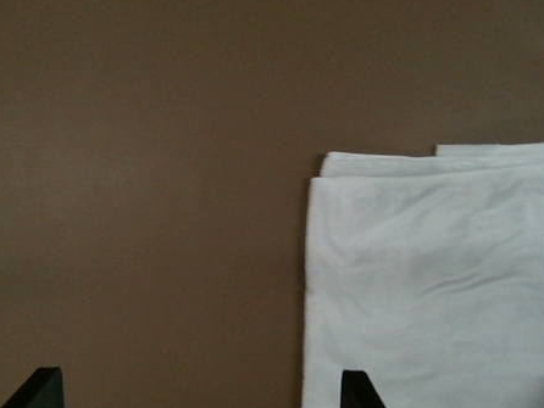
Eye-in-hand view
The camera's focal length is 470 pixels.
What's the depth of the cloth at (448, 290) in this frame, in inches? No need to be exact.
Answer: 20 in from the camera.
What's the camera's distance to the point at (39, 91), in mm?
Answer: 477 mm, roughly.
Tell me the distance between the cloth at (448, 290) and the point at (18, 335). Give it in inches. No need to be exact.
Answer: About 18 in apart.
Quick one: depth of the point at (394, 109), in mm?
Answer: I'd say 500 mm.
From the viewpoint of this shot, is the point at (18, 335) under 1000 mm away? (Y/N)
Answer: Y
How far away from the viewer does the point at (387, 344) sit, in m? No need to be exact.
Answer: Approximately 0.50 m.
